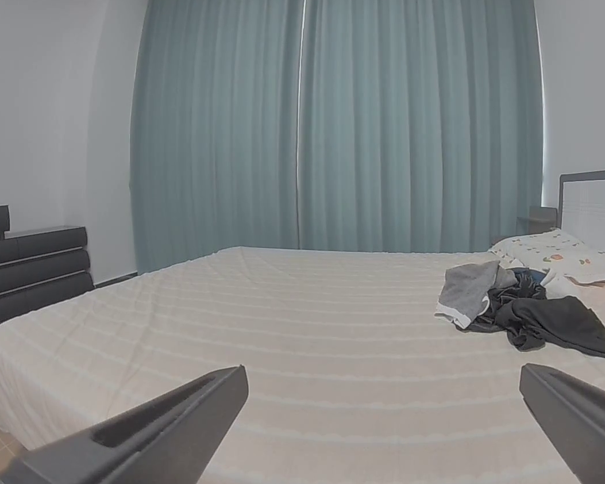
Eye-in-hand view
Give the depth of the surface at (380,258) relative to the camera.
Looks like 1.52m.
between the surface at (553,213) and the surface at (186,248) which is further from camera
the surface at (186,248)
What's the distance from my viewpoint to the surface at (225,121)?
It's 2.22m away.
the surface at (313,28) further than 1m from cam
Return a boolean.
True
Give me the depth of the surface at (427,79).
About 1.69m from the camera.
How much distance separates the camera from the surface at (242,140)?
Its depth is about 2.19m.
